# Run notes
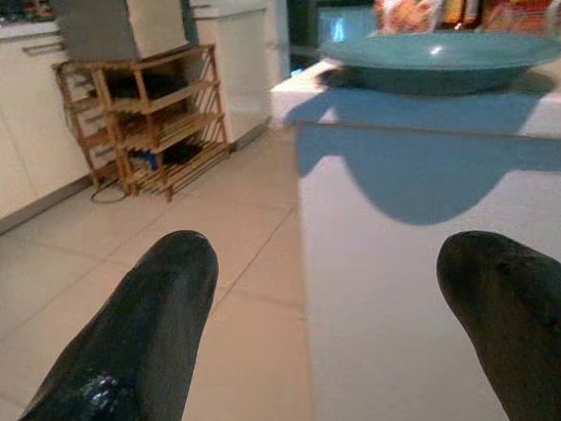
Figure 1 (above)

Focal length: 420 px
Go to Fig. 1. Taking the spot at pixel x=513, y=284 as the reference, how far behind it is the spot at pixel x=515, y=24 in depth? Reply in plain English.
Behind the spot at pixel x=513, y=284, at a greater camera distance, sits the spot at pixel x=515, y=24, by 55.7 cm.
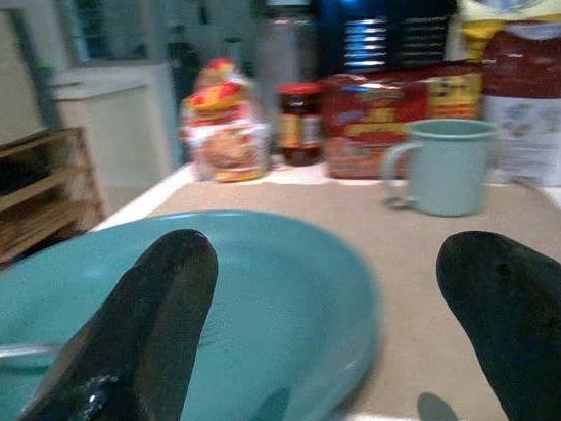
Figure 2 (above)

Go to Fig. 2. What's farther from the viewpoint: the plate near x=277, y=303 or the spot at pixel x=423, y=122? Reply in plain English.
Comparing the spot at pixel x=423, y=122 and the plate near x=277, y=303, the more distant object is the spot at pixel x=423, y=122.
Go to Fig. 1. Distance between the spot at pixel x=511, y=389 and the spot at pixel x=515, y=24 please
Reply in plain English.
Measured in 3D, the distance from the spot at pixel x=511, y=389 to the spot at pixel x=515, y=24 is 71.5 cm.
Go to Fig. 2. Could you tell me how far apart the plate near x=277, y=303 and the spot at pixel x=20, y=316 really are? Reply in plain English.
The Euclidean distance from the plate near x=277, y=303 to the spot at pixel x=20, y=316 measures 14.8 cm.
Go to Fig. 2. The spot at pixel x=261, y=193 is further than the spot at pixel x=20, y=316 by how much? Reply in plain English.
Along the optical axis, the spot at pixel x=261, y=193 is offset behind the spot at pixel x=20, y=316 by 23.4 cm.
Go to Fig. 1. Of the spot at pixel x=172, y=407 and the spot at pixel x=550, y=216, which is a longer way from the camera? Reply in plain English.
Of the spot at pixel x=172, y=407 and the spot at pixel x=550, y=216, the more distant from the viewpoint is the spot at pixel x=550, y=216.
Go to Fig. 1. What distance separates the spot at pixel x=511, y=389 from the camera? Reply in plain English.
From the look of it, the spot at pixel x=511, y=389 is 7.5 cm from the camera.
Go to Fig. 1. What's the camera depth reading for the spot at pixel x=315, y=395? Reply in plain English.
The spot at pixel x=315, y=395 lies at roughly 73.0 cm from the camera.
